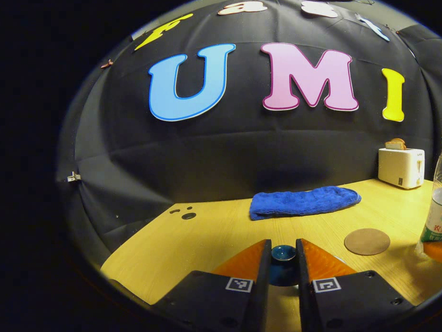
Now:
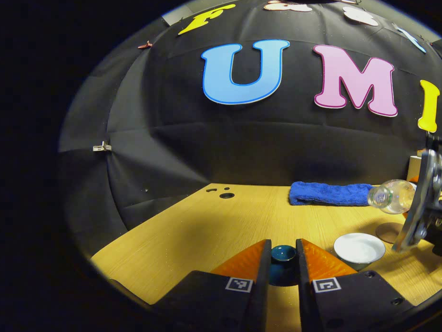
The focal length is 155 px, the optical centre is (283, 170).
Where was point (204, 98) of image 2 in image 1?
[151, 116]
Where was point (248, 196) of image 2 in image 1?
[209, 214]
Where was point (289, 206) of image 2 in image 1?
[250, 222]
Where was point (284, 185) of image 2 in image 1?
[247, 197]
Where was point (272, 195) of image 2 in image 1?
[233, 211]
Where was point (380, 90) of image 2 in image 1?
[336, 84]
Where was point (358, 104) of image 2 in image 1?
[313, 102]
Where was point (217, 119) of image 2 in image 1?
[167, 137]
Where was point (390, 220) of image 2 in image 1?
[361, 226]
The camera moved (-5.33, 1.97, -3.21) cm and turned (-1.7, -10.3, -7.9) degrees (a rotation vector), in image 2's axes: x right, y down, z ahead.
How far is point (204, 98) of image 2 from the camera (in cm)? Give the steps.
In image 1: (151, 116)
Lens distortion: too large to triangulate
Depth by eye ≈ 42.7 cm
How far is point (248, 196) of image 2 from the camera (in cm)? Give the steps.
In image 1: (209, 214)
Lens distortion: too large to triangulate
Depth by eye ≈ 51.5 cm
